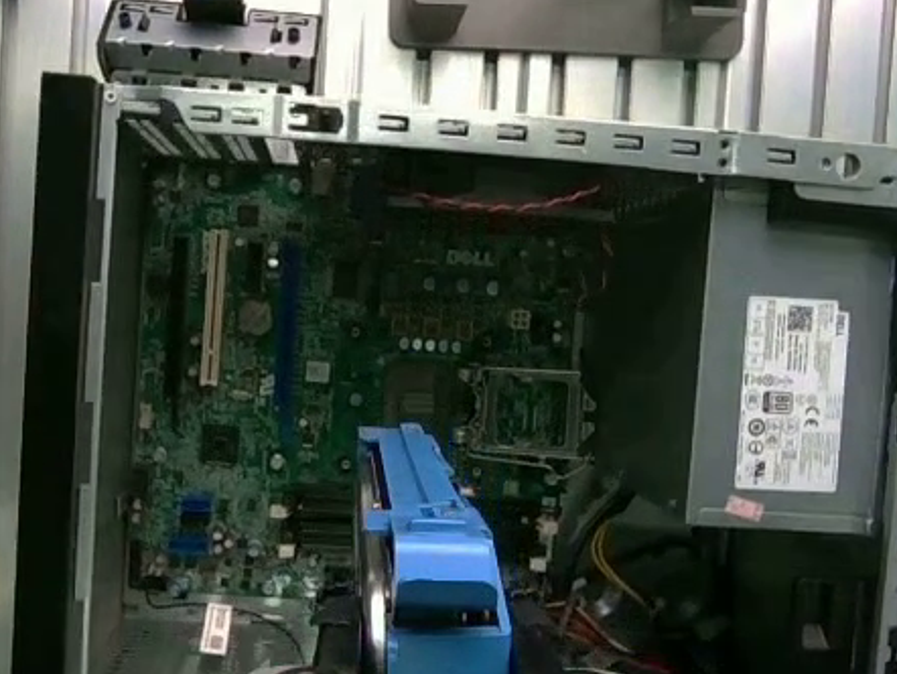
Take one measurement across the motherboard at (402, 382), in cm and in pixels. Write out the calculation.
True size ≈ 24.8 cm
Endpoints: (141, 370), (587, 392)
Size in the image = √((587 − 141)² + (392 − 370)²) = 447 px
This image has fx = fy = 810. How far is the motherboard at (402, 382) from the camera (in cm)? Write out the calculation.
Distance = focal length × true size / size in the image = 810 × 24.8 / 447 = 44.9 cm
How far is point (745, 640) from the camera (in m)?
0.449
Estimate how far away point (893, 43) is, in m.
0.477
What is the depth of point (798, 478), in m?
0.321
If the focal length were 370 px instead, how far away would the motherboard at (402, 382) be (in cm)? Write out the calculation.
Distance = focal length × true size / size in the image = 370 × 24.8 / 447 = 20.5 cm
